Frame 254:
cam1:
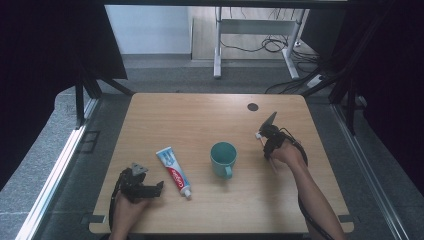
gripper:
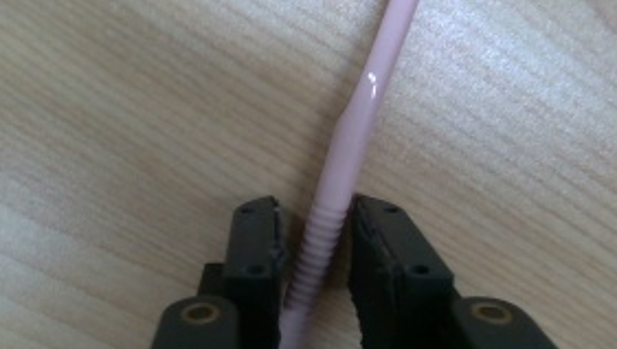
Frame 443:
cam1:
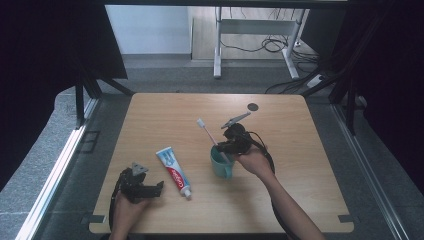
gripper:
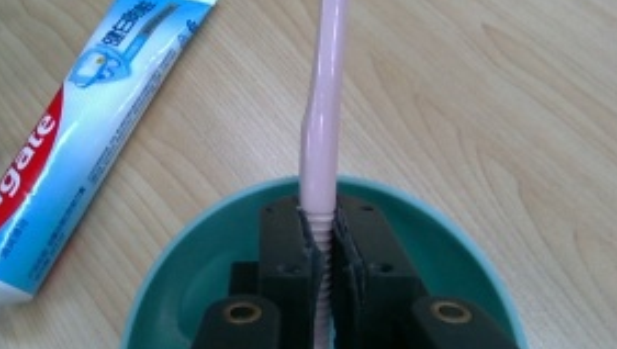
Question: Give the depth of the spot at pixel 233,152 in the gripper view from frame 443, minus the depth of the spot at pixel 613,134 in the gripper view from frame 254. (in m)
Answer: 0.129 m

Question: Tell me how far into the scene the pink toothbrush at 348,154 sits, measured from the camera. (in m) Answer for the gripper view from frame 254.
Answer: 0.103 m

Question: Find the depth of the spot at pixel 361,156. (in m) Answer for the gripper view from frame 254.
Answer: 0.104 m

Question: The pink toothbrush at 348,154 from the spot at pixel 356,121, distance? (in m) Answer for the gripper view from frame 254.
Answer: 0.007 m

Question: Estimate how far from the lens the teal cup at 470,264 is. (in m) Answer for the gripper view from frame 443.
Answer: 0.116 m

